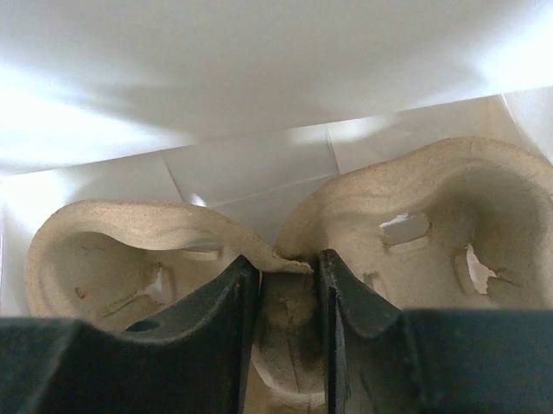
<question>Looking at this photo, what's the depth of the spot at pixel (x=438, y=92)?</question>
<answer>14.5 centimetres.</answer>
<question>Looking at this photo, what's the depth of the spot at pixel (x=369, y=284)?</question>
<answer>15.3 centimetres.</answer>
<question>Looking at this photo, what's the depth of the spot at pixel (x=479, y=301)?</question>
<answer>14.4 centimetres.</answer>
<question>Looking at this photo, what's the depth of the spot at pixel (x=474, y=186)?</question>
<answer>12.7 centimetres.</answer>
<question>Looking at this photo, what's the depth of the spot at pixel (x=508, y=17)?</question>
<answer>13.0 centimetres.</answer>
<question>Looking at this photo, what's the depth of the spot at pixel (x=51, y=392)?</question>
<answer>3.5 centimetres.</answer>
